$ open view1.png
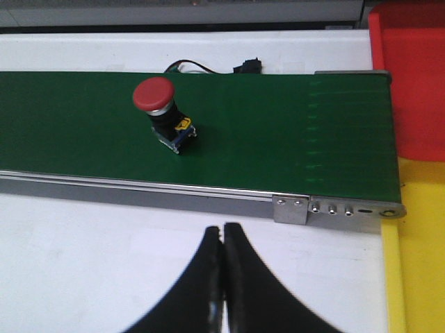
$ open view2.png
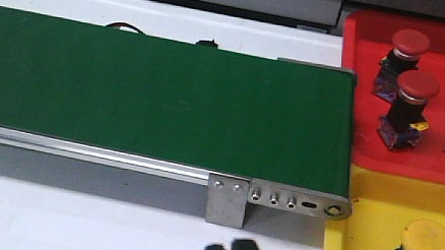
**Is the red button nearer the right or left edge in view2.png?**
right

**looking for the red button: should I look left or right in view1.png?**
left

